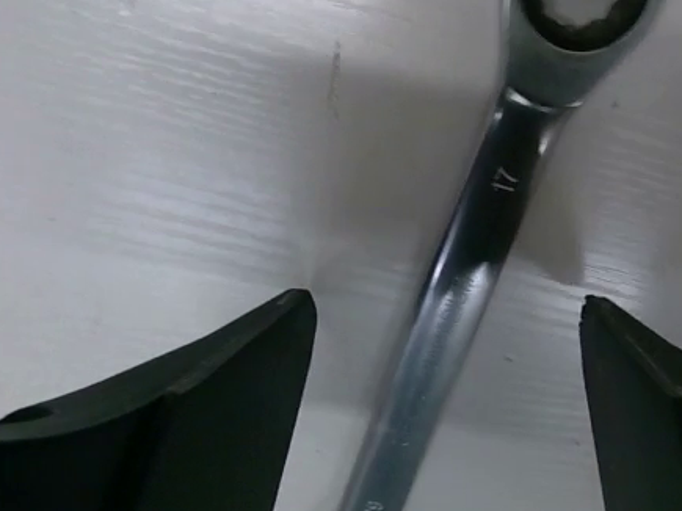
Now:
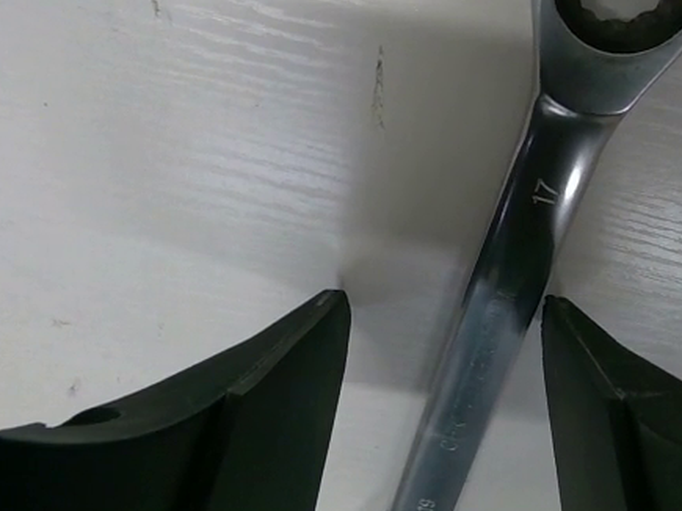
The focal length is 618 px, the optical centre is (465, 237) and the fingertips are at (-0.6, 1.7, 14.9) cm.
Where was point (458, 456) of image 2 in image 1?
[408, 455]
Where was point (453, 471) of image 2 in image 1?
[403, 471]
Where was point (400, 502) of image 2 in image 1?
[348, 504]
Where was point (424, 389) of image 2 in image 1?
[375, 387]
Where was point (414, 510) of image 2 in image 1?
out of view
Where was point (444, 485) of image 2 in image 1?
[393, 486]
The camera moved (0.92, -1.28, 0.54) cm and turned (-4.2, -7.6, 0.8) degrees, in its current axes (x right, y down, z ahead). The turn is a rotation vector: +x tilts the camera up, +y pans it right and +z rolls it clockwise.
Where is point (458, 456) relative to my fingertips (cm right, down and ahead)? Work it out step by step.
Same point in image 1: (408, 455)
Lens distortion: small
With the camera's turn undone = (408, 455) rotated by (4.2, 7.6, -0.8) degrees = (493, 405)
Shift in y = 405 − 456 = -51 px
Pixels from centre = 405 − 237 = 168 px
Depth = (focal length × move down − pixels from centre × move ahead) / shift = (618 × (-1.28) − 168 × 0.54) / (-51) = (-791.04 − 90.72) / (-51) = -881.76 / (-51) = 17.3 cm
Right of the camera = (x − centre x) × depth / focal length = (458 − 465) × 17.3 / 618 = -0.2 cm
Down from the camera = (y − centre y) × depth / focal length = (456 − 237) × 17.3 / 618 = 6.1 cm
Offset = (right, down, depth) − fingertips = (-0.2, 6.1, 17.3) − (-0.6, 1.7, 14.9) = (0.4, 4.4, 2.4) cm
Would the fingertips close on that exact spot? no
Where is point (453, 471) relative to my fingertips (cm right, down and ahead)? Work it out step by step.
Same point in image 1: (403, 471)
Lens distortion: small
With the camera's turn undone = (403, 471) rotated by (4.2, 7.6, -0.8) degrees = (489, 420)
Shift in y = 420 − 471 = -51 px
Pixels from centre = 420 − 237 = 183 px
Depth = (focal length × move down − pixels from centre × move ahead) / shift = (618 × (-1.28) − 183 × 0.54) / (-51) = (-791.04 − 98.82) / (-51) = -889.86 / (-51) = 17.4 cm
Right of the camera = (x − centre x) × depth / focal length = (453 − 465) × 17.4 / 618 = -0.3 cm
Down from the camera = (y − centre y) × depth / focal length = (471 − 237) × 17.4 / 618 = 6.6 cm
Offset = (right, down, depth) − fingertips = (-0.3, 6.6, 17.4) − (-0.6, 1.7, 14.9) = (0.3, 4.9, 2.5) cm
Would the fingertips close on that exact spot? no
